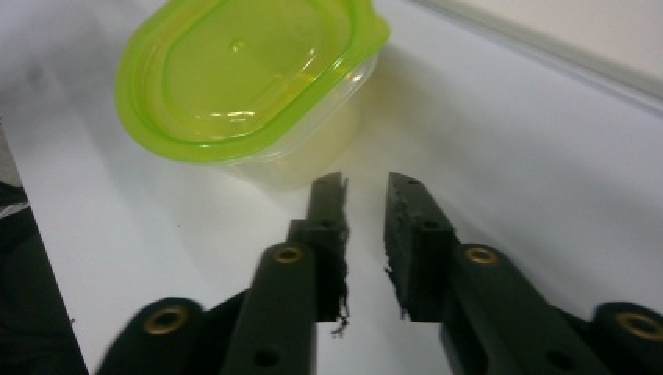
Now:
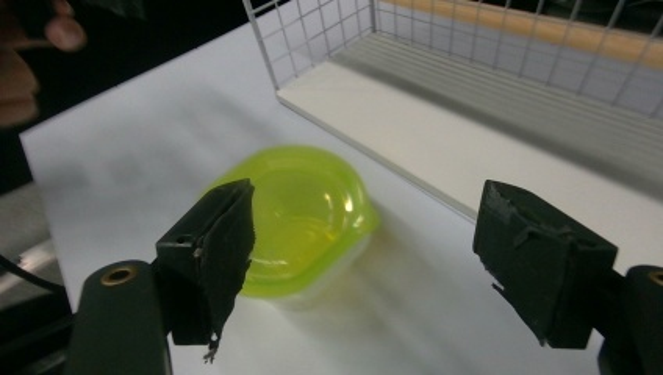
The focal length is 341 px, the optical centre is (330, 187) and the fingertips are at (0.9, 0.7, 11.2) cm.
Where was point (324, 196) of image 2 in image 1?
[304, 25]
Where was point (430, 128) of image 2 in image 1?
out of view
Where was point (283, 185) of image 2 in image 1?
[249, 9]
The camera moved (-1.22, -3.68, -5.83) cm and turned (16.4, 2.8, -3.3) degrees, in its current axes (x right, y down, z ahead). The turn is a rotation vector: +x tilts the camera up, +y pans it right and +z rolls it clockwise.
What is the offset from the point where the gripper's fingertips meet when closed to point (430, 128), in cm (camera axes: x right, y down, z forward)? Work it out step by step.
In image 1: out of view, so can't triangulate
Estimated depth ≈ 28.8 cm
Right of the camera = (x - centre x) × depth / focal length = (430 - 330) × 28.8 / 341 = 8.4 cm
Down from the camera = (y - centre y) × depth / focal length = (128 - 187) × 28.8 / 341 = -5.0 cm
Offset = (right, down, depth) - fingertips = (8.4, -5.0, 28.8) - (0.9, 0.7, 11.2) = (7.5, -5.7, 17.6) cm
Is that point where the fingertips would close? no
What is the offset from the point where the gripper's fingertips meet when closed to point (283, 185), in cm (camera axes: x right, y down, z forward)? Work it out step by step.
In image 1: (249, 9)
Lens distortion: small
Without the rotation = (249, 9) rotated by (-16.4, -2.8, 3.3) degrees = (247, 114)
Shift in y = 114 - 185 = -71 px
Pixels from centre = 114 - 187 = -73 px
Depth = (focal length × move down - pixels from centre × move ahead) / shift = (341 × (-3.68) - (-73) × (-5.83)) / (-71) = (-1254.88 - 425.59) / (-71) = -1680.47 / (-71) = 23.7 cm
Right of the camera = (x - centre x) × depth / focal length = (283 - 330) × 23.7 / 341 = -3.3 cm
Down from the camera = (y - centre y) × depth / focal length = (185 - 187) × 23.7 / 341 = -0.1 cm
Offset = (right, down, depth) - fingertips = (-3.3, -0.1, 23.7) - (0.9, 0.7, 11.2) = (-4.2, -0.8, 12.5) cm
Is that point where the fingertips would close? no
